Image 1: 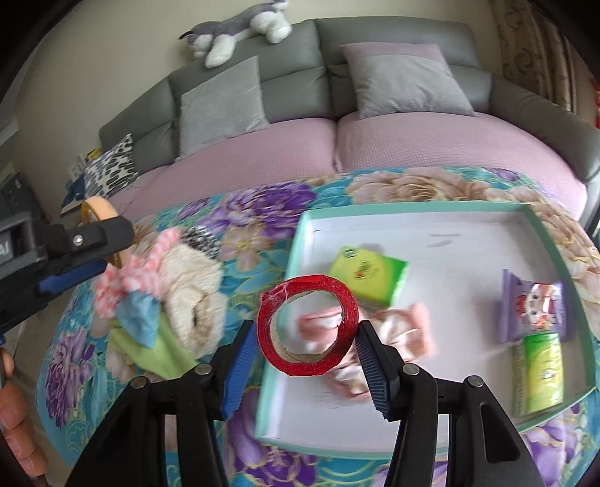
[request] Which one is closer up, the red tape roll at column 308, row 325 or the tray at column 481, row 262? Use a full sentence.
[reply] In the comparison between the red tape roll at column 308, row 325 and the tray at column 481, row 262, the closer to the camera is the red tape roll.
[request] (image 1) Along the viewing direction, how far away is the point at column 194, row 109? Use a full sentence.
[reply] Looking through the camera, the point at column 194, row 109 is about 0.71 meters away.
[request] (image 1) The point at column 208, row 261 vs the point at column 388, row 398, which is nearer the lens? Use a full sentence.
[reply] Of the two, the point at column 208, row 261 and the point at column 388, row 398, the one nearest the camera is the point at column 388, row 398.
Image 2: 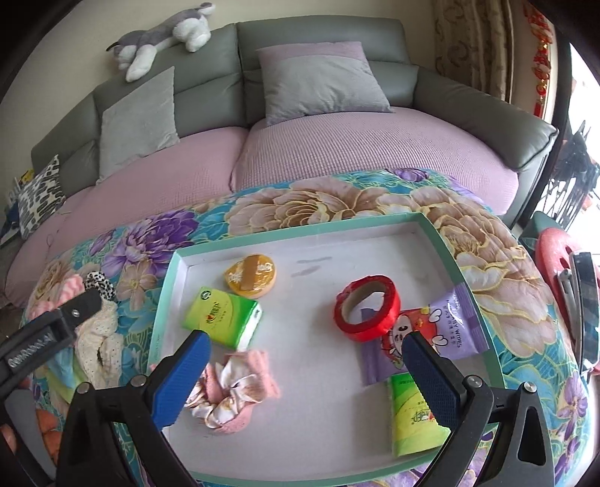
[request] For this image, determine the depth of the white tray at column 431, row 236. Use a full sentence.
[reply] Relative to the camera, the white tray at column 431, row 236 sits at a depth of 0.23 meters.
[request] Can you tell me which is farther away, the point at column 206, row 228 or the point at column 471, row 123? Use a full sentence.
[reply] Comparing the point at column 471, row 123 and the point at column 206, row 228, the more distant object is the point at column 471, row 123.
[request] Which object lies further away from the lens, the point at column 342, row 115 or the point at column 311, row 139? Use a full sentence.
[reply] Between the point at column 342, row 115 and the point at column 311, row 139, the more distant from the lens is the point at column 342, row 115.
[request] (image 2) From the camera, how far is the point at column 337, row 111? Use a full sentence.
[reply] The point at column 337, row 111 appears at a camera distance of 0.60 meters.
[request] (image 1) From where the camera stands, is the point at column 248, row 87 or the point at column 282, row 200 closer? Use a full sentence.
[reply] For the point at column 248, row 87 versus the point at column 282, row 200, closer to the camera is the point at column 282, row 200.
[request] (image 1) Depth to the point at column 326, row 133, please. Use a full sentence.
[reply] The range from the camera to the point at column 326, row 133 is 0.65 meters.
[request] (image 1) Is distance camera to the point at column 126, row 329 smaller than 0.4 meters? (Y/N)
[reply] Y.
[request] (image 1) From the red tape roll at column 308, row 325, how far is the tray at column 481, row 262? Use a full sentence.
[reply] The distance of the red tape roll at column 308, row 325 from the tray at column 481, row 262 is about 0.19 meters.
